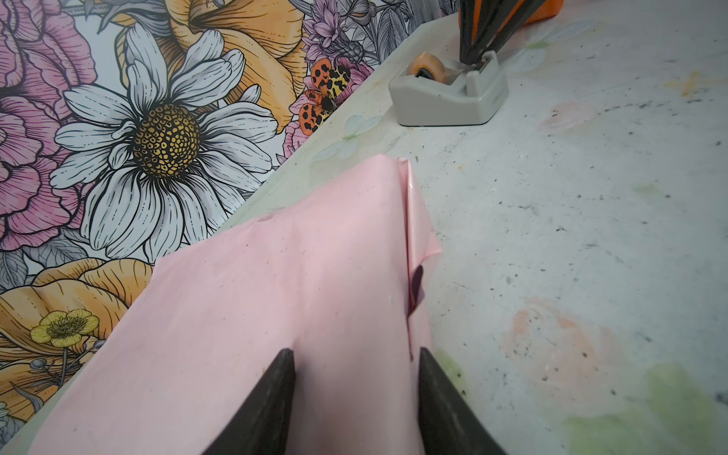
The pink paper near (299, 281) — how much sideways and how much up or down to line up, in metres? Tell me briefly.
0.024 metres to the left and 0.012 metres up.
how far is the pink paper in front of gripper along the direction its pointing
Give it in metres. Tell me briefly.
Approximately 0.030 metres.
